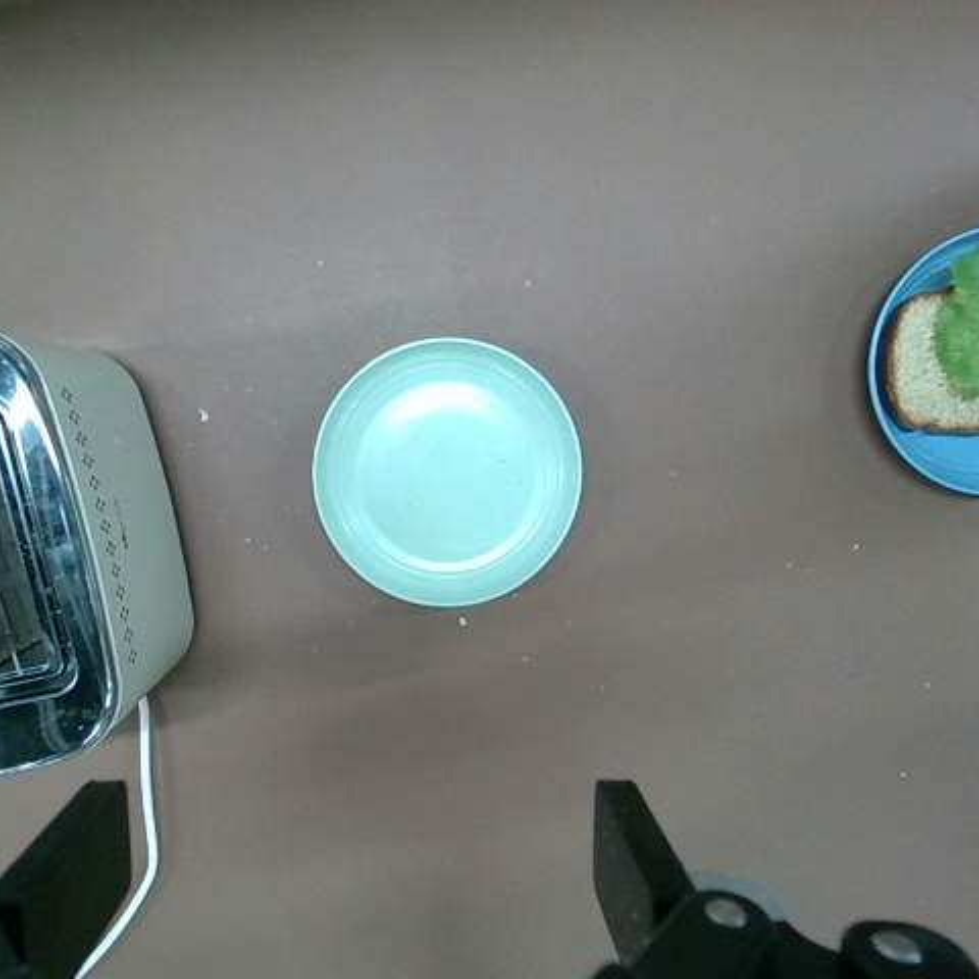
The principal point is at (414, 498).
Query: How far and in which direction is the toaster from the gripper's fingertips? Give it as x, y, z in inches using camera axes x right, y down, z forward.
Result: (-7.9, -3.5, 10.1)
